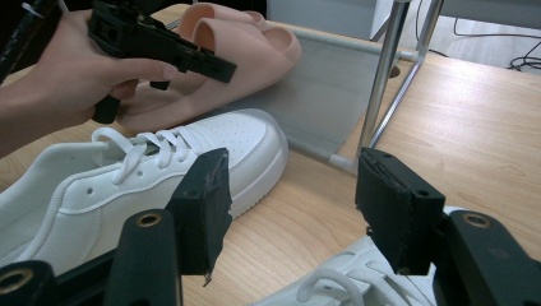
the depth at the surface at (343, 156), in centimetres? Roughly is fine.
approximately 30 centimetres

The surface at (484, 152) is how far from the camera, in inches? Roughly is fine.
approximately 12 inches

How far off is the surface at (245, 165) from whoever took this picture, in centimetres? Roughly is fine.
approximately 24 centimetres

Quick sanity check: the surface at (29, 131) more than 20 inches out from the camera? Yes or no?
no

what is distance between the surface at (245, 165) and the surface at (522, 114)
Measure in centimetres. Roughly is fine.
approximately 34 centimetres

